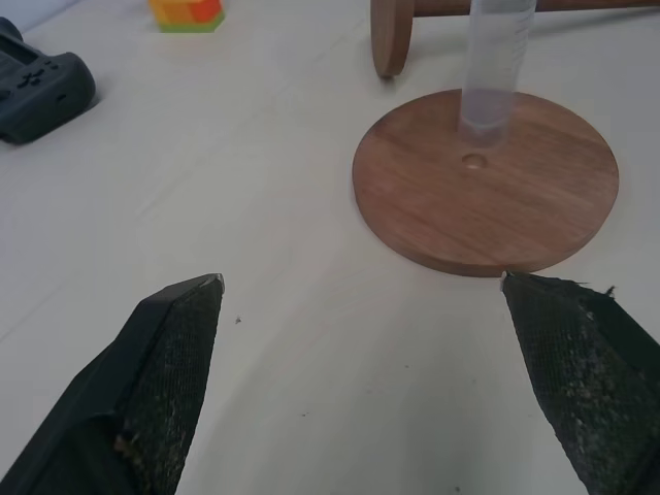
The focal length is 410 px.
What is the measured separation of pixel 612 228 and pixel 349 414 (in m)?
0.16

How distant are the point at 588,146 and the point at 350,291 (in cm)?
15.6

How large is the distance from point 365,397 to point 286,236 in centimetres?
10.2

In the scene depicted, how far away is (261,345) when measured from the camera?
0.640 ft

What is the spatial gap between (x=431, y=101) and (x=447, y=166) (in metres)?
0.06

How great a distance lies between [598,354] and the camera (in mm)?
67

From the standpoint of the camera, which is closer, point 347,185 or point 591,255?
point 591,255

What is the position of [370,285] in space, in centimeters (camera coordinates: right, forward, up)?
(2.0, 20.6, -1.8)

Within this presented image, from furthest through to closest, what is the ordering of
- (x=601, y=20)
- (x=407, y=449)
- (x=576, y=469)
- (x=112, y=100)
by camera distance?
(x=112, y=100) → (x=601, y=20) → (x=407, y=449) → (x=576, y=469)

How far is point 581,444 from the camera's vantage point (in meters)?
0.07

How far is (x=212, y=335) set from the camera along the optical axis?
9.4cm

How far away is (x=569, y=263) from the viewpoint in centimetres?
19.5

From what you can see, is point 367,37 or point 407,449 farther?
point 367,37

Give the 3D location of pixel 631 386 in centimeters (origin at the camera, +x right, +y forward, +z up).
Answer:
(4.5, 6.1, -2.1)

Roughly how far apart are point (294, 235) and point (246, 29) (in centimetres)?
28.5

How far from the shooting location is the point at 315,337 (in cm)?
19.3

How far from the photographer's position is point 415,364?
176 millimetres

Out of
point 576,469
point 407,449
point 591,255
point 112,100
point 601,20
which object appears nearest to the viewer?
point 576,469

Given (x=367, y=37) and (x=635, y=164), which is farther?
(x=367, y=37)

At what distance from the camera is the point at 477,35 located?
19.5 centimetres

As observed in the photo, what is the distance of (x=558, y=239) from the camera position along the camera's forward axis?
0.19m

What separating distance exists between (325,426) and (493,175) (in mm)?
156

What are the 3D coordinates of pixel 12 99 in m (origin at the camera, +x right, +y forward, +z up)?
(-0.263, 0.332, 0.125)
